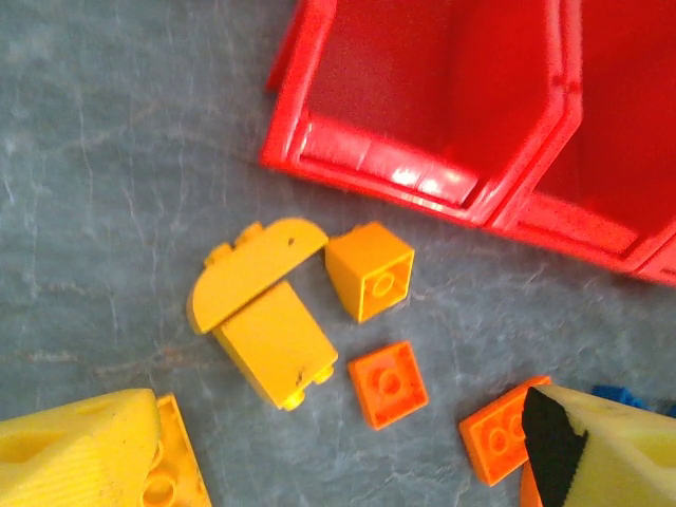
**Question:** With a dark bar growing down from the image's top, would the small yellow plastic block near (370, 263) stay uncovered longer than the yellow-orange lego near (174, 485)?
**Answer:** No

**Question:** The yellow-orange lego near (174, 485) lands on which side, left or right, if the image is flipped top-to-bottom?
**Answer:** Left

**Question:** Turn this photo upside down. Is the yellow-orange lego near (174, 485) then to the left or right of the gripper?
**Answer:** Right

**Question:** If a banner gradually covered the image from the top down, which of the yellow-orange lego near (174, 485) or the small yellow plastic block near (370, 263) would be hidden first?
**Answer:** The small yellow plastic block

